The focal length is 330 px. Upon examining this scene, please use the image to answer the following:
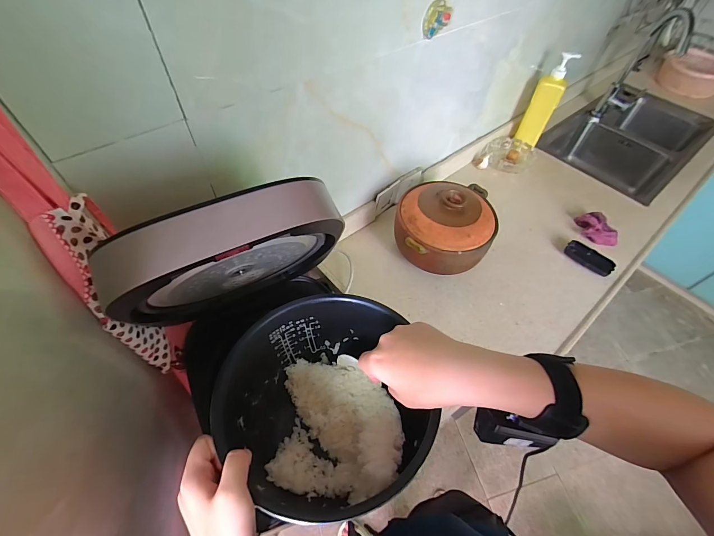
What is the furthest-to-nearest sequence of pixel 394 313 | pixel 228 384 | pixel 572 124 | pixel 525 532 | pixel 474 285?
1. pixel 572 124
2. pixel 525 532
3. pixel 474 285
4. pixel 394 313
5. pixel 228 384

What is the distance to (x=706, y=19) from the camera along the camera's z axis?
1.452 meters

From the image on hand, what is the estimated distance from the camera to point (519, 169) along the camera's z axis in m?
1.008

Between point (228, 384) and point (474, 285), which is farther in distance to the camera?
point (474, 285)

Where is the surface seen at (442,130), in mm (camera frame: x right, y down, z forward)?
(229, -366, 885)

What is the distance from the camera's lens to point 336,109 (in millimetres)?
584

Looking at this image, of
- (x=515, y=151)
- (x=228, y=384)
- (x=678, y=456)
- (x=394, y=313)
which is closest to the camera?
(x=678, y=456)

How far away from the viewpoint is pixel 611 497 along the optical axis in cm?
118.6

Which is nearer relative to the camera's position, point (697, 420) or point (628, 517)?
point (697, 420)

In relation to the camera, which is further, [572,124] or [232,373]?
[572,124]

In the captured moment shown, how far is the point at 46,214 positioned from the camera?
30.6cm

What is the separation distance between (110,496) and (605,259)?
1056 millimetres

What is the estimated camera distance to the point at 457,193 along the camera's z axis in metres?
0.706

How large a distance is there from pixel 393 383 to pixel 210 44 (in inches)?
16.98

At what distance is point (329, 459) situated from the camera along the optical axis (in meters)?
0.422

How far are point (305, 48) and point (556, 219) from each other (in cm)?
79.6

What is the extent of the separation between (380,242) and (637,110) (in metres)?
1.379

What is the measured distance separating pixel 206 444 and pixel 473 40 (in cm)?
84.9

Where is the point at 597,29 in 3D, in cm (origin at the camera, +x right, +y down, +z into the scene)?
(79.8, -78.9, 109.6)

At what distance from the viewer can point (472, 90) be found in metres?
0.837

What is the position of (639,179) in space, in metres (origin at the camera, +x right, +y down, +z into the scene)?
(1.066, -0.334, 1.248)

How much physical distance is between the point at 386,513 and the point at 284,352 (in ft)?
3.309

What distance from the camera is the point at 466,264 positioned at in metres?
0.708
